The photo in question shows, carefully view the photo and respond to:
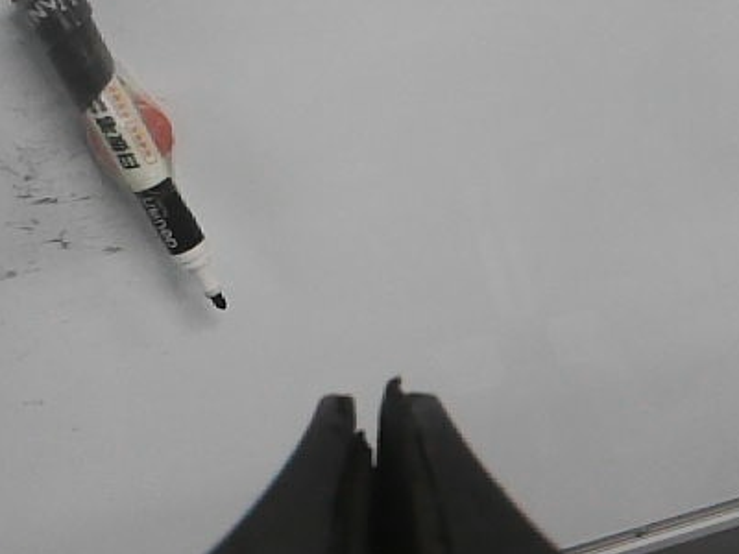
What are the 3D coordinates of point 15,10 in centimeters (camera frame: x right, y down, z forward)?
(-12.3, -9.3, 31.7)

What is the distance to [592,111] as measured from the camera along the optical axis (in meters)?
0.380

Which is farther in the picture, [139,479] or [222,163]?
[139,479]

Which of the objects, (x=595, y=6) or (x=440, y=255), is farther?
(x=440, y=255)

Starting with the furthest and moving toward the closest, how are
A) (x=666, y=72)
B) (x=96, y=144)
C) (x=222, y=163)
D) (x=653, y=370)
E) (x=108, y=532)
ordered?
1. (x=653, y=370)
2. (x=108, y=532)
3. (x=666, y=72)
4. (x=222, y=163)
5. (x=96, y=144)

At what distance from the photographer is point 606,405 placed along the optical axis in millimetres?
440

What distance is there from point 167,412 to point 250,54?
156mm

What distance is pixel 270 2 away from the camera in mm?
334

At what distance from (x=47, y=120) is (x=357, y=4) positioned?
123mm

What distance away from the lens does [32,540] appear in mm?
398

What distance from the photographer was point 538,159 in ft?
1.257

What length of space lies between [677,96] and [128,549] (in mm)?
312

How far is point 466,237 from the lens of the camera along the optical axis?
1.280ft

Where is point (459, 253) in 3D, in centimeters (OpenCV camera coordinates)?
(3.9, -1.0, 39.2)

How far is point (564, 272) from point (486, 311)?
39 millimetres

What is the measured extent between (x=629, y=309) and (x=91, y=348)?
240 millimetres

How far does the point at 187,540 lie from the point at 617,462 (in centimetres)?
21.2

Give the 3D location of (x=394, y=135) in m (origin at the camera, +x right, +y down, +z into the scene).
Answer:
(0.010, -0.057, 0.365)

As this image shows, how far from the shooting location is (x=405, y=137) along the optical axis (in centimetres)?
36.7

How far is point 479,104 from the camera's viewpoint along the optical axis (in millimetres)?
368

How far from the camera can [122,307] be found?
1.207 feet

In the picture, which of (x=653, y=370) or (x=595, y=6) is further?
(x=653, y=370)

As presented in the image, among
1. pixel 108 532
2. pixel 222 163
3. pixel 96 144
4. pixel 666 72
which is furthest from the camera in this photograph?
pixel 108 532
